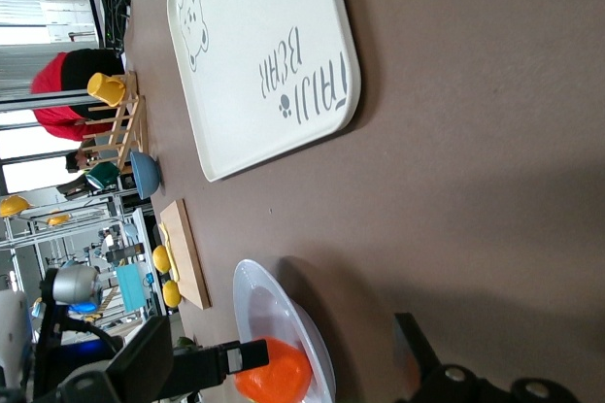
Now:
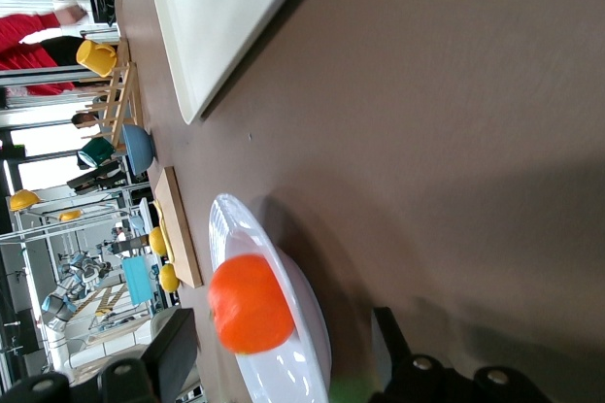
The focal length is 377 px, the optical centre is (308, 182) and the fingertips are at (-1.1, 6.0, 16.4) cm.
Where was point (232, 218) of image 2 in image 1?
[256, 280]
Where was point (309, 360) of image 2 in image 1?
[325, 401]
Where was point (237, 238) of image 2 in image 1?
[260, 294]
